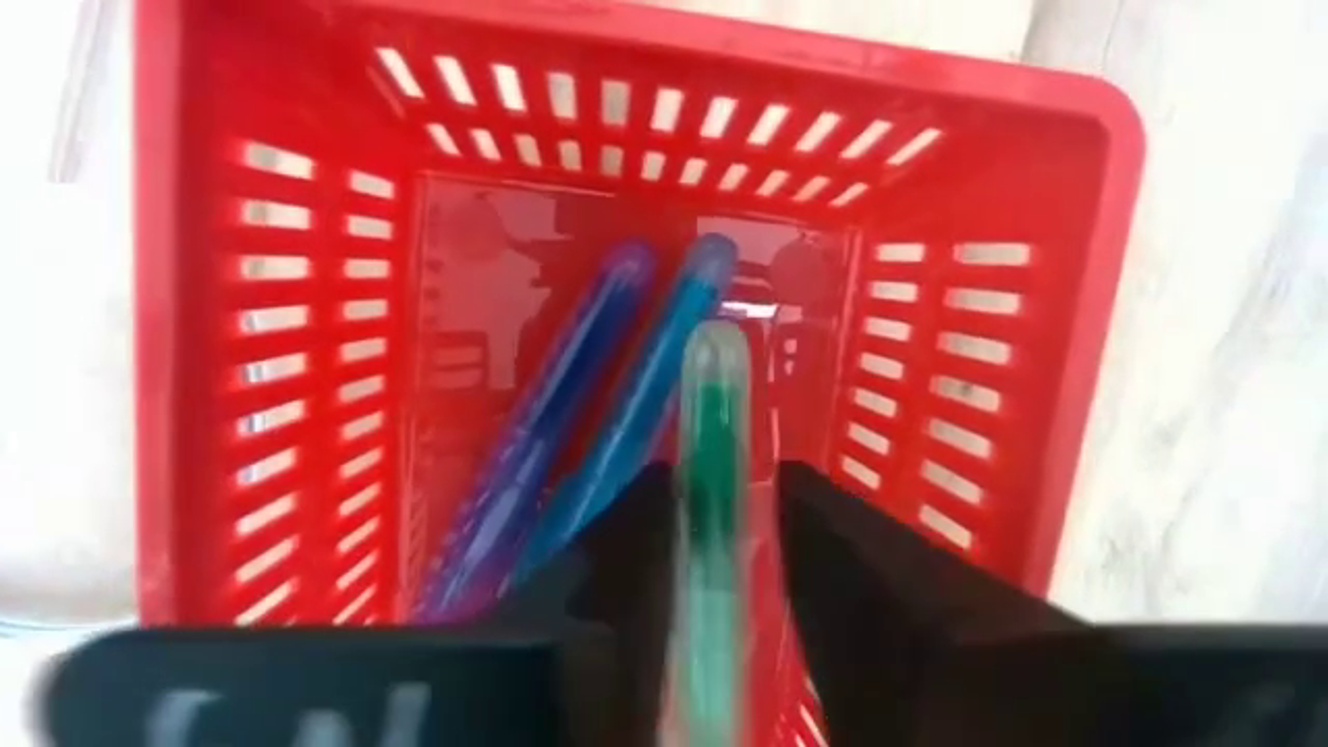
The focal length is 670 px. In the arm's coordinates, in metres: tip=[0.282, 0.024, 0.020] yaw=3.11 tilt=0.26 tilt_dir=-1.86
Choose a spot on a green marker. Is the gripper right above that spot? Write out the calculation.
Green marker: pixel (727, 484)
Where the gripper would land: (731, 497)
Gap right in the picture ≈ -0.001 m
Gap up in the picture ≈ 0.002 m
Picture right, in the arm's axes = (cos(yaw), sin(yaw)) = (cos(3.11), sin(3.11)) = (-1.000, 0.032)
Picture up, in the arm's axes = (-sin(yaw), cos(yaw)) = (-0.032, -1.000)
Move = gap right × picture right + gap up × picture up = -0.001 × (-1.000, 0.032) + 0.002 × (-0.032, -1.000) = (0.001, -0.002) m
Goal = tip + move = (0.282, 0.024) + (0.001, -0.002) = (0.283, 0.022) m
Length of the move = √(0.001² + (-0.002)²) = 0.002 m
Lined up (within 0.02 m)? 0.002 < 0.02, so yes
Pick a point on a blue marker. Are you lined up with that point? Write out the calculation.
Blue marker: pixel (638, 416)
Where the gripper would land: (731, 497)
Gap right in the picture ≈ -0.014 m
Gap up in the picture ≈ 0.011 m
Picture right, in the arm's axes = (cos(yaw), sin(yaw)) = (cos(3.11), sin(3.11)) = (-1.000, 0.032)
Picture up, in the arm's axes = (-sin(yaw), cos(yaw)) = (-0.032, -1.000)
Move = gap right × picture right + gap up × picture up = -0.014 × (-1.000, 0.032) + 0.011 × (-0.032, -1.000) = (0.014, -0.011) m
Goal = tip + move = (0.282, 0.024) + (0.014, -0.011) = (0.296, 0.013) m
Length of the move = √(0.014² + (-0.011)²) = 0.018 m
Lined up (within 0.02 m)? 0.018 < 0.02, so yes
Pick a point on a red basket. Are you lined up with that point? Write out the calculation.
Red basket: pixel (916, 177)
Where the gripper would land: (731, 497)
Gap right in the picture ≈ 0.028 m
Gap up in the picture ≈ 0.051 m
Picture right, in the arm's axes = (cos(yaw), sin(yaw)) = (cos(3.11), sin(3.11)) = (-1.000, 0.032)
Picture up, in the arm's axes = (-sin(yaw), cos(yaw)) = (-0.032, -1.000)
Move = gap right × picture right + gap up × picture up = 0.028 × (-1.000, 0.032) + 0.051 × (-0.032, -1.000) = (-0.030, -0.050) m
Goal = tip + move = (0.282, 0.024) + (-0.030, -0.050) = (0.252, -0.026) m
Length of the move = √((-0.030)² + (-0.050)²) = 0.058 m
Lined up (within 0.02 m)? 0.058 ≥ 0.02, so no
